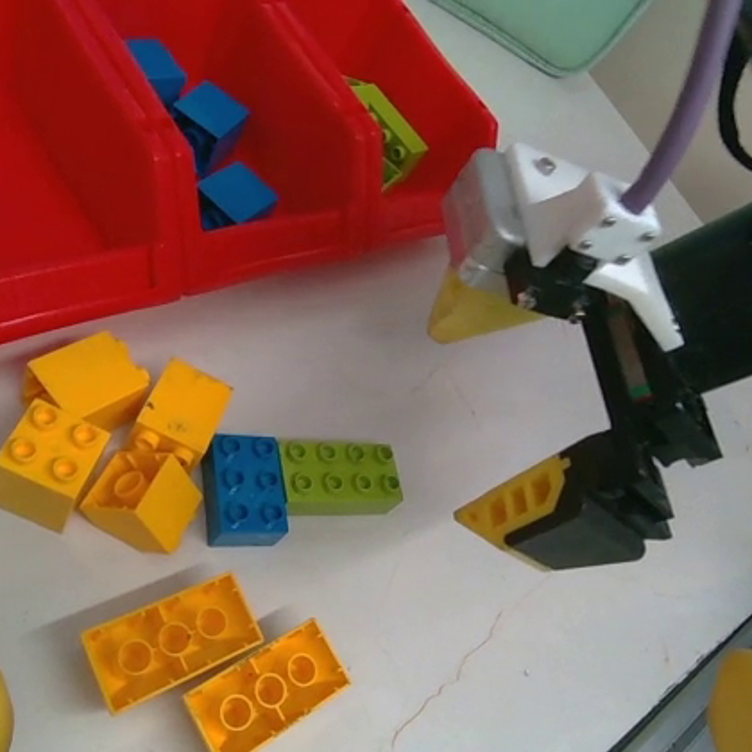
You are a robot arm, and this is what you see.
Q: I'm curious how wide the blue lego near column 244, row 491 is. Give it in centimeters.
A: About 3.5 cm across.
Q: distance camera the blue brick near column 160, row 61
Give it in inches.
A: Close to 15.8 in.
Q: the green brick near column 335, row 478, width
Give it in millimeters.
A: Somewhere near 35 mm.
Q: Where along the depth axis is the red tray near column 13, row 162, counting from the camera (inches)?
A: Depth: 14.2 in.
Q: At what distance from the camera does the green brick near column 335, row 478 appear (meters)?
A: It's about 0.336 m away.
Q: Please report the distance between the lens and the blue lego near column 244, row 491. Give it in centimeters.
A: Around 31.1 cm.
